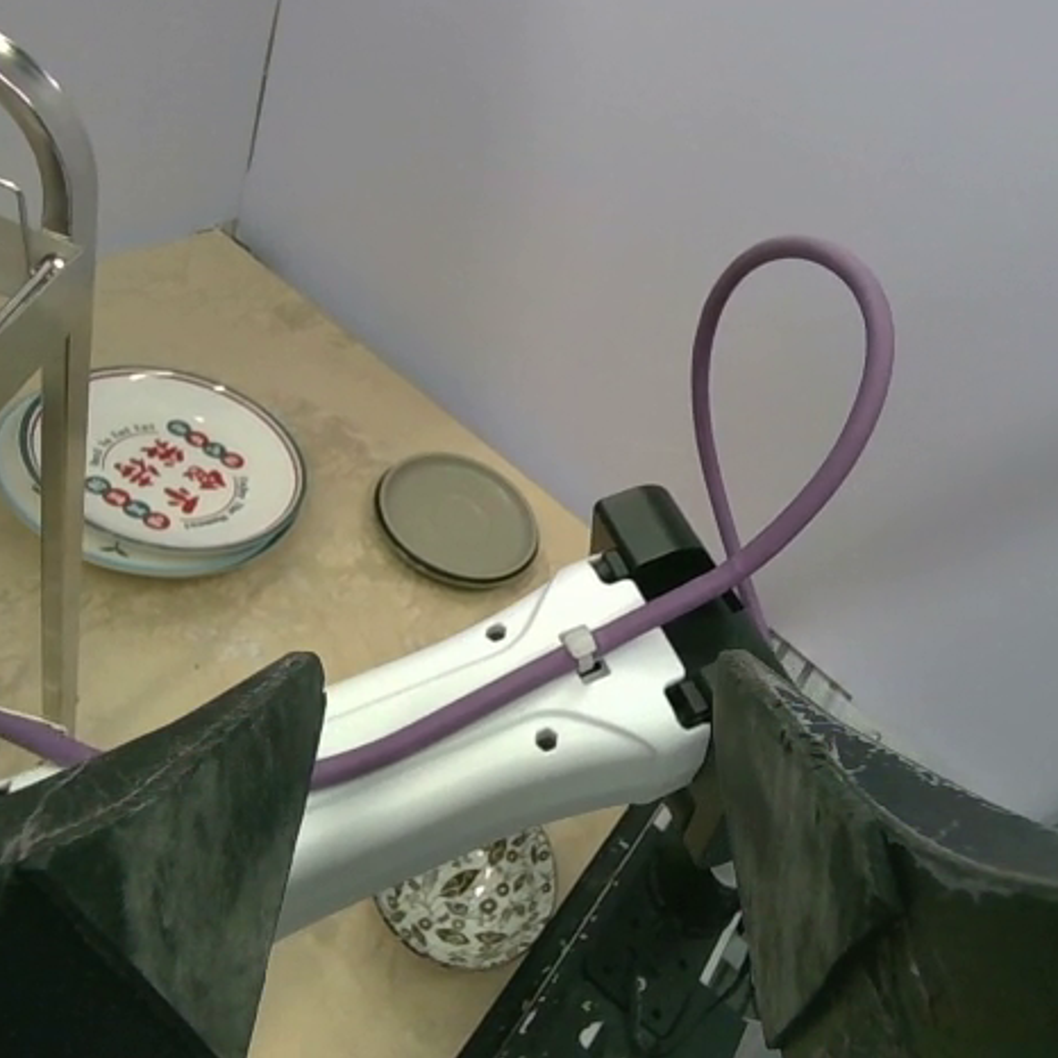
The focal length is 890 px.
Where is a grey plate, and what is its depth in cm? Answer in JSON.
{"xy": [452, 516], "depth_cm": 78.1}
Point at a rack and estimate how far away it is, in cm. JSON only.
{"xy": [23, 271], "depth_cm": 27.7}
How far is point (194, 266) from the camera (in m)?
0.89
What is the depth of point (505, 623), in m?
0.25
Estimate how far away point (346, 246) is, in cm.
92.2
